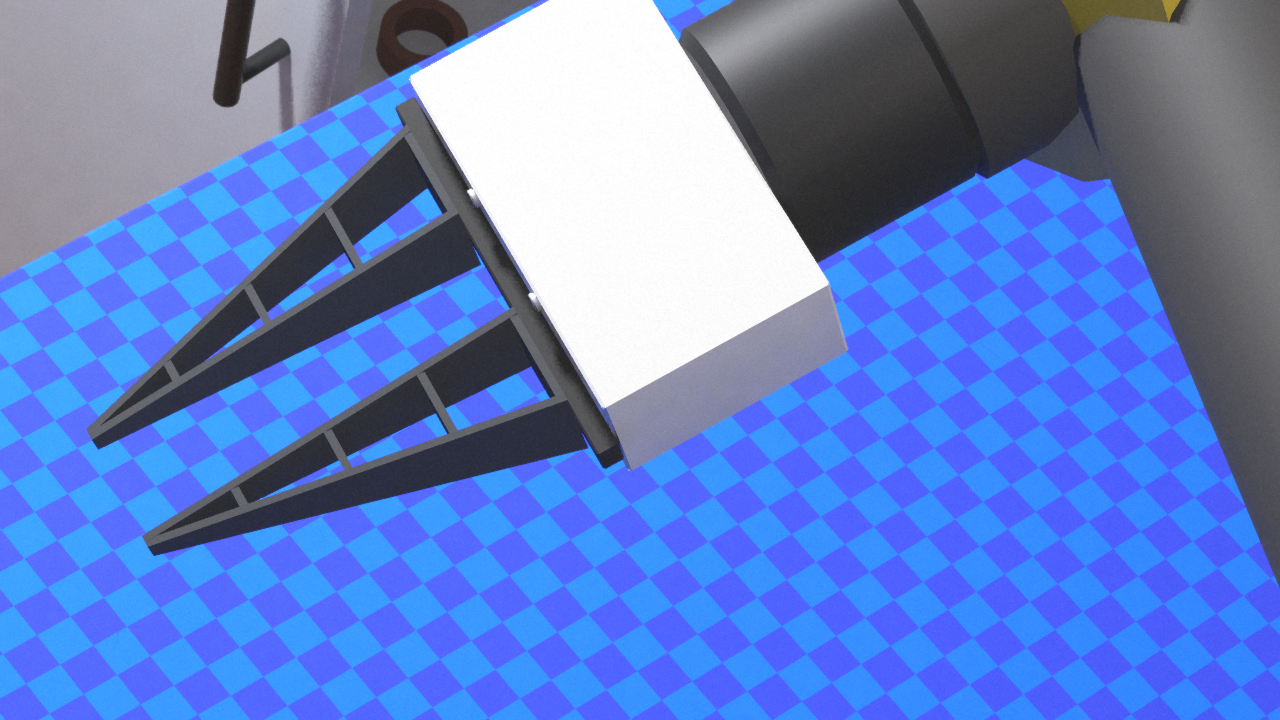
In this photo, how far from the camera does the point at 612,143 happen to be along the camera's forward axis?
113.4cm

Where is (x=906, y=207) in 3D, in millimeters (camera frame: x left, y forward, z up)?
(-67, 1141, 38)

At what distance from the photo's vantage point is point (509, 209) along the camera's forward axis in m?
1.13

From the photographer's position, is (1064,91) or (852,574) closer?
(1064,91)

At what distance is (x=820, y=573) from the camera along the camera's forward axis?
1.41 metres

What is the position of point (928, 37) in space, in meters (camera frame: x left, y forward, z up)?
(-0.071, 1.121, 0.079)

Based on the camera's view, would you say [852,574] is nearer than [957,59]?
No

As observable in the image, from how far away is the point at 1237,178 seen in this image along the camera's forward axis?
41.96 inches

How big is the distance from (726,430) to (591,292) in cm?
32.4

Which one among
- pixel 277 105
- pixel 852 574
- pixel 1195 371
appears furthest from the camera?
pixel 277 105

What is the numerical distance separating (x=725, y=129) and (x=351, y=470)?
0.12 meters

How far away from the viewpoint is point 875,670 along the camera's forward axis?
1394 millimetres

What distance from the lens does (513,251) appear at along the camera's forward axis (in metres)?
1.13

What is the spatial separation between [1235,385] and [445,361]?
0.20m

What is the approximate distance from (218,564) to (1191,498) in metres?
0.31

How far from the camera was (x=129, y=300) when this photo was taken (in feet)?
4.68

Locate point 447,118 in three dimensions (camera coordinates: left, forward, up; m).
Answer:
(0.048, 1.144, 0.061)

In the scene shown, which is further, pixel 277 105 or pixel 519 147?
pixel 277 105

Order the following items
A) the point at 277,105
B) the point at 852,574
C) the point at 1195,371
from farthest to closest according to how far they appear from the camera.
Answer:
the point at 277,105 → the point at 852,574 → the point at 1195,371

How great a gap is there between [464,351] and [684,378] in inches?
2.23

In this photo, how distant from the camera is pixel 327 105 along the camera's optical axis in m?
1.84

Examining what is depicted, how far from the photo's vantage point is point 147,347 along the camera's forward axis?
141.6cm

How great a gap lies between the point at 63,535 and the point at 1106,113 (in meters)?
0.41
